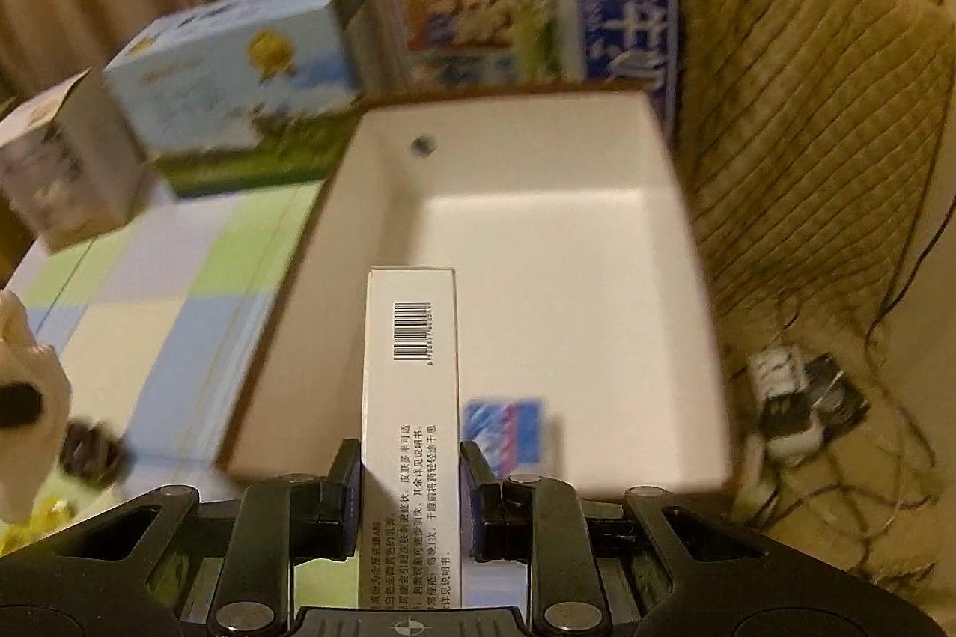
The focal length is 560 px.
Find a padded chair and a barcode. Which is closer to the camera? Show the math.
Padded chair: at (814, 162), depth ≈ 52.8 cm
Barcode: at (412, 331), depth ≈ 14.2 cm
Compare the depths: 14.2 < 52.8
Closer to the camera: barcode
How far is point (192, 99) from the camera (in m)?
0.526
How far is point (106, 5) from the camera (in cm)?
129.8
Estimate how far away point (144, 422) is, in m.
0.440
